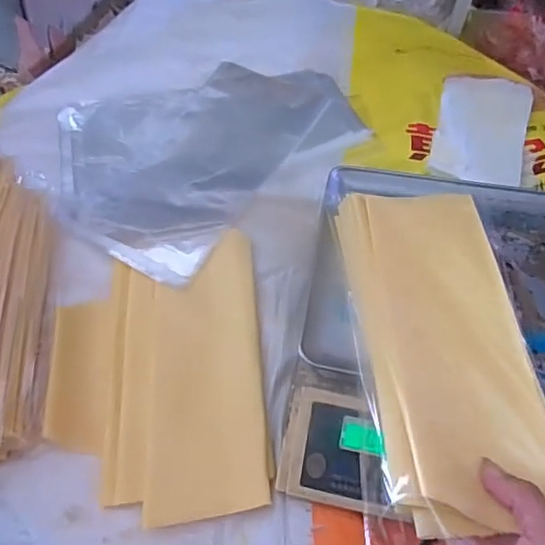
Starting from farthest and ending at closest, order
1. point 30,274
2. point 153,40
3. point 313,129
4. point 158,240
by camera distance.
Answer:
1. point 153,40
2. point 313,129
3. point 158,240
4. point 30,274

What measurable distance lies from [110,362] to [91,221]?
0.569ft

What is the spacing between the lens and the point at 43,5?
2.535 feet

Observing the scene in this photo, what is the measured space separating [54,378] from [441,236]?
38.0 centimetres

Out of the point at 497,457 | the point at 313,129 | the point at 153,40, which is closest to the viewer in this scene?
the point at 497,457

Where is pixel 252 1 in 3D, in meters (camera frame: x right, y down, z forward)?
(-0.034, -0.457, 0.845)

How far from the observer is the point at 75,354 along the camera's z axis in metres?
0.518

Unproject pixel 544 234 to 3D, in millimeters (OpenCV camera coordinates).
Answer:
(269, -39, 518)

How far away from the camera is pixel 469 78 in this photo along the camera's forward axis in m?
0.748

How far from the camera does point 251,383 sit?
1.684ft

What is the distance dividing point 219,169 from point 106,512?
406 millimetres

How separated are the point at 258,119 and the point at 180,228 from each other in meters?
0.224

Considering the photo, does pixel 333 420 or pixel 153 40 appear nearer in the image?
pixel 333 420

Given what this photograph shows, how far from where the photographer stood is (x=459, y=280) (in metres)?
0.430

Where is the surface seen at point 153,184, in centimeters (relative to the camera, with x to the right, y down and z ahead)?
(-15.1, -11.3, 65.3)

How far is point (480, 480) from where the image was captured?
1.139 feet

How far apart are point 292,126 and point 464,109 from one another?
0.773 feet

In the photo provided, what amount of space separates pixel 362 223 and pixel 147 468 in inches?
11.45

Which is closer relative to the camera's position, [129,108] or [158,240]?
[158,240]

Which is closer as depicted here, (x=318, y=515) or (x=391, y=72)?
(x=318, y=515)

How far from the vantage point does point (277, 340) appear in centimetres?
54.6

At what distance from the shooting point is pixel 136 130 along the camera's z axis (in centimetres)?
72.6

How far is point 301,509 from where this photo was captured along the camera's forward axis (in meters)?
0.469
